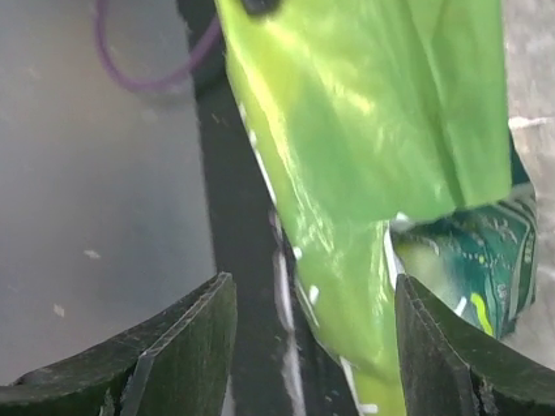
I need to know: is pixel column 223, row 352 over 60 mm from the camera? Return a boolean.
True
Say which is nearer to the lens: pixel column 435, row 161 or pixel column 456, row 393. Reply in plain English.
Depth-wise, of pixel column 435, row 161 and pixel column 456, row 393, the nearer is pixel column 456, row 393.
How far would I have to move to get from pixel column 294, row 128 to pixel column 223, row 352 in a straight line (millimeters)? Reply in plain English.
The straight-line distance between pixel column 294, row 128 and pixel column 223, row 352 is 94 mm.
